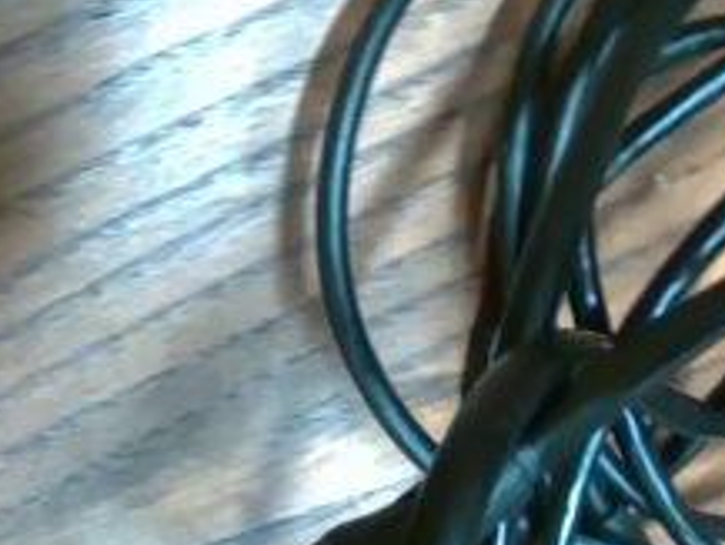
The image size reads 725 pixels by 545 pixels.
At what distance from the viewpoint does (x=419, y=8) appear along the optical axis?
0.14 m

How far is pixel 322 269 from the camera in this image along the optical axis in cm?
14.0

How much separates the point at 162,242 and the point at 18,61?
0.03 meters

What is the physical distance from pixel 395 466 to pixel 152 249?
0.151ft

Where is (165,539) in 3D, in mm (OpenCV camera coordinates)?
(-26, 36, 143)

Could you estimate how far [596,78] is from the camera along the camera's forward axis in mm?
141

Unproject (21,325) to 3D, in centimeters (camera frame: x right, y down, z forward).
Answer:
(-4.1, 0.7, 13.2)

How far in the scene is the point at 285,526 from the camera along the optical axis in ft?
0.49

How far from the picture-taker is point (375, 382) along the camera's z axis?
0.14 metres

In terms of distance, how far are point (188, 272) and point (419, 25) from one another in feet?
0.14

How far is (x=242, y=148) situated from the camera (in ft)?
0.45

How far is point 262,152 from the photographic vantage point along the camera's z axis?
138 mm

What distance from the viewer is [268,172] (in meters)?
0.14

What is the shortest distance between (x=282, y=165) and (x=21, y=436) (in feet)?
0.15

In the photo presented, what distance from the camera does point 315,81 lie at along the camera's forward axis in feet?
0.45

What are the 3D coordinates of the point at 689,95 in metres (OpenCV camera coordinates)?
(0.045, -0.024, 0.150)
